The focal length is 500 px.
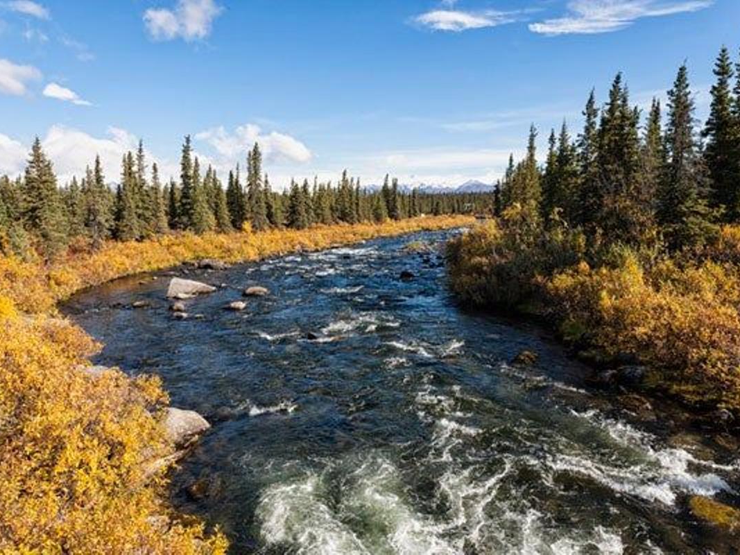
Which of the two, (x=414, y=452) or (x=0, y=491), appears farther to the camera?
(x=414, y=452)

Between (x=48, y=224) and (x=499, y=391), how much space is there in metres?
51.6

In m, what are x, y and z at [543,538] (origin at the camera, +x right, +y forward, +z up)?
(4.06, 11.82, -6.09)

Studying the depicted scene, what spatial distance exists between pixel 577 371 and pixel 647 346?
334cm

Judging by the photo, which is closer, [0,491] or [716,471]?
[0,491]

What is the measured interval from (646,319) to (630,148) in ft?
93.9

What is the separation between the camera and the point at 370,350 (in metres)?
25.7

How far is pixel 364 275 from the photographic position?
50.5 m

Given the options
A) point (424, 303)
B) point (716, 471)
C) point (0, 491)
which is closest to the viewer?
point (0, 491)

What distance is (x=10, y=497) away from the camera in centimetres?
878

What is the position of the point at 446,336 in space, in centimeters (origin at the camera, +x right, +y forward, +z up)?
(425, 2812, -330)

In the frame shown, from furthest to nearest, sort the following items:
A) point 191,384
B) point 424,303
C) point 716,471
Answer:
point 424,303
point 191,384
point 716,471

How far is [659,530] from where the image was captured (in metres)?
12.1

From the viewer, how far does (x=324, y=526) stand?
12.2m

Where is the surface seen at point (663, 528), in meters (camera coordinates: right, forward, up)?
(7.05, 12.15, -6.03)

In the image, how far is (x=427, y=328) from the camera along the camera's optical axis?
2993cm

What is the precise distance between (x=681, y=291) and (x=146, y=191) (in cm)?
7510

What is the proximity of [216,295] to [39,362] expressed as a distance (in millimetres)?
28382

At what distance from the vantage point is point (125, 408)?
48.7 feet

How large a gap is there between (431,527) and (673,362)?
1446cm

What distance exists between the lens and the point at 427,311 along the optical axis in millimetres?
34446

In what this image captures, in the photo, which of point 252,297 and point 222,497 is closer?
point 222,497

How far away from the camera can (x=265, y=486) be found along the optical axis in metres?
14.0
